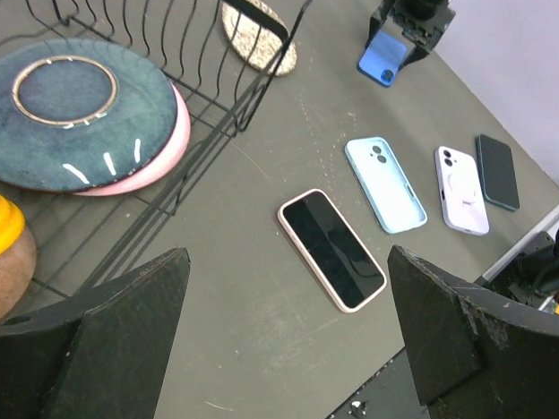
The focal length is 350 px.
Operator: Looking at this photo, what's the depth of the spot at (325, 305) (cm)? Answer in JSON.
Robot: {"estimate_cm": 40.0}
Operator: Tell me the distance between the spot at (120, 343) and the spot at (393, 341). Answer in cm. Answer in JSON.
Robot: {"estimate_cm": 37.9}
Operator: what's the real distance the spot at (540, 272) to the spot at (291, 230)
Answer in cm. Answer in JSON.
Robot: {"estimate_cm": 35.4}
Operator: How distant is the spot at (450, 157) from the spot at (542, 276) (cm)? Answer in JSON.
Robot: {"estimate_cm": 22.2}
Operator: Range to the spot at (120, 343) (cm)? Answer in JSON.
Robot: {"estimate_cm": 9.1}
